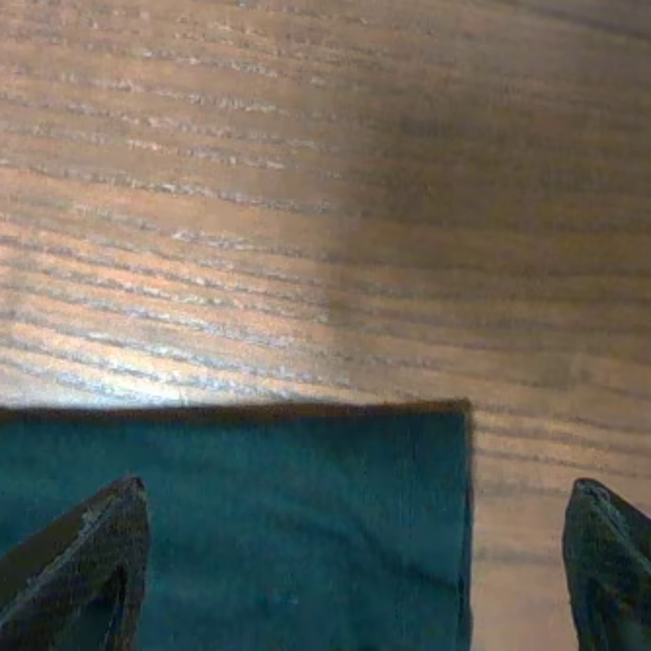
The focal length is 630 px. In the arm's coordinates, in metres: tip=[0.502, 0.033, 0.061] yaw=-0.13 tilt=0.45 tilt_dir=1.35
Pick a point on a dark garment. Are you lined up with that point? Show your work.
Dark garment: at (310, 505)
Going straight down, the gripper lands at: (344, 436)
Gap right in the picture ≈ -0.009 m
Gap up in the picture ≈ -0.018 m
Picture right, in the arm's axes = (cos(yaw), sin(yaw)) = (cos(-0.13), sin(-0.13)) = (0.992, -0.130)
Picture up, in the arm's axes = (-sin(yaw), cos(yaw)) = (0.130, 0.992)
Move = gap right × picture right + gap up × picture up = -0.009 × (0.992, -0.130) + (-0.018) × (0.130, 0.992) = (-0.011, -0.017) m
Target = tip + move = (0.502, 0.033) + (-0.011, -0.017) = (0.491, 0.016) m
Distance to move = √((-0.011)² + (-0.017)²) = 0.02025 m
Lined up (within 0.02 m)? 0.02025 ≥ 0.02, so no
